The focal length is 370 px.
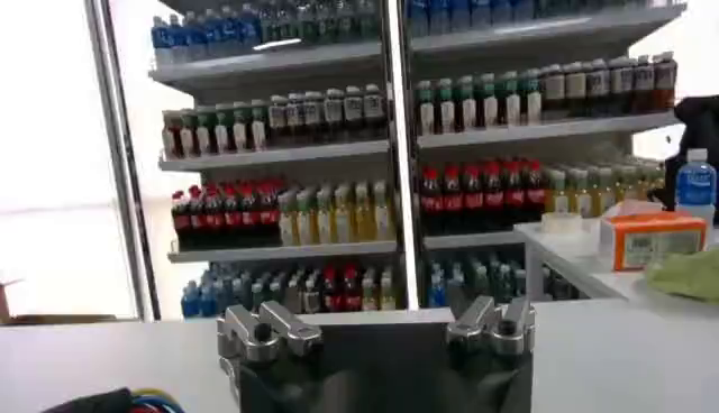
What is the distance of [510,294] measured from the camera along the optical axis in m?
1.33

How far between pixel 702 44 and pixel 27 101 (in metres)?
3.42

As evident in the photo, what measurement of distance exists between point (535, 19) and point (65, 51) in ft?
7.88

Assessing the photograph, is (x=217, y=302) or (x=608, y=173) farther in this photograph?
(x=217, y=302)

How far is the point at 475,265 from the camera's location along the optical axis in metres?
1.38

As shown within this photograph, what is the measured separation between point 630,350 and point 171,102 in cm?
220.7

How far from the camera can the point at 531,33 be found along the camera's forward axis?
1249 mm

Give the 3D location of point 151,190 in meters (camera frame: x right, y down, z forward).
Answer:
(-1.202, -0.133, 2.090)

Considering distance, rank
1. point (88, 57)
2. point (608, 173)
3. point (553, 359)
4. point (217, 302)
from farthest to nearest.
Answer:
point (88, 57), point (217, 302), point (608, 173), point (553, 359)

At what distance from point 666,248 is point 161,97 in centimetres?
223.2

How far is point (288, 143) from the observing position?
4.660 ft

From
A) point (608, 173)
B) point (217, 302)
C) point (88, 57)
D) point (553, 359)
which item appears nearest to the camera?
point (553, 359)

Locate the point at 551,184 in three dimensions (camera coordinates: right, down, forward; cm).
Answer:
(65.2, -10.1, 128.9)

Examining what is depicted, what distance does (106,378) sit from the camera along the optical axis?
18.74 inches

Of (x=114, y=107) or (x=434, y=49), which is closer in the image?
(x=434, y=49)

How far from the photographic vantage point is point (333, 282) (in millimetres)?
1394

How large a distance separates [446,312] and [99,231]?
235.1 centimetres

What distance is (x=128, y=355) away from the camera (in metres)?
0.53

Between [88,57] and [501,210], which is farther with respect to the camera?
[88,57]

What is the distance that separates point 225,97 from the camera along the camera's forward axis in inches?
66.60

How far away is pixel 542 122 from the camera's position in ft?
4.25

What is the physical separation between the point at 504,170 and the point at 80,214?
7.778 feet

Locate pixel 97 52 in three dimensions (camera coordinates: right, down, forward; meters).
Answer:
(-1.455, -0.882, 2.009)
